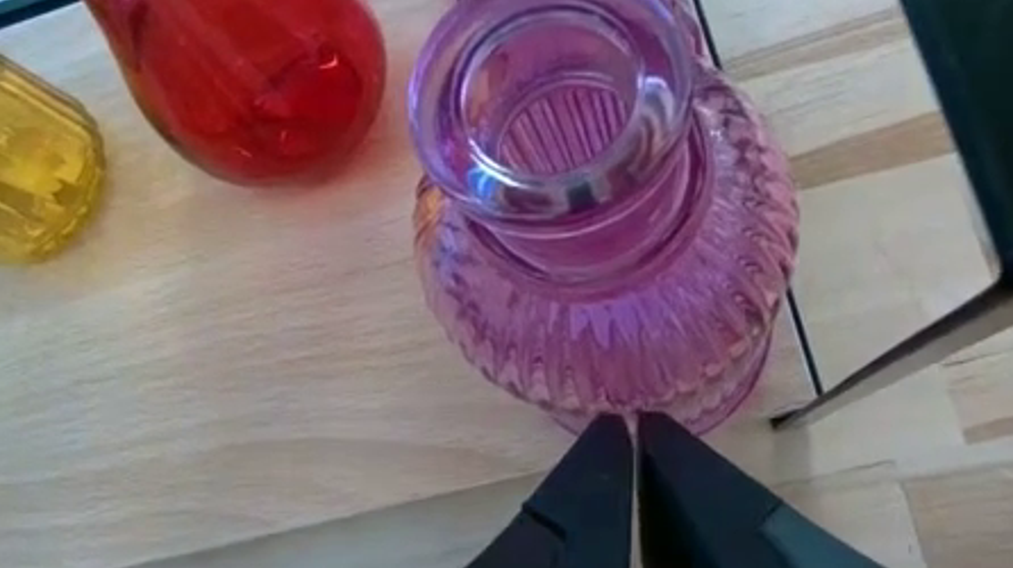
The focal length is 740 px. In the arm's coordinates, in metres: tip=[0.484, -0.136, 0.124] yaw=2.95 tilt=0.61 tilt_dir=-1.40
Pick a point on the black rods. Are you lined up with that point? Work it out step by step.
Black rods: at (1000, 103)
Going straight down, the gripper lands at: (682, 456)
Offset right in the image ≈ 0.039 m
Offset up in the image ≈ 0.027 m
Image right, in the arm's axes = (cos(yaw), sin(yaw)) = (cos(2.95), sin(2.95)) = (-0.982, 0.190)
Image up, in the arm's axes = (-sin(yaw), cos(yaw)) = (-0.190, -0.982)
Move = offset right * image right + offset up * image up = 0.039 * (-0.982, 0.190) + 0.027 * (-0.190, -0.982) = (-0.043, -0.019) m
Target = tip + move = (0.484, -0.136) + (-0.043, -0.019) = (0.441, -0.155) m
Distance to move = sqrt((-0.043)^2 + (-0.019)^2) = 0.047 m
Lined up (within 0.02 m)? 0.047 >= 0.02, so no
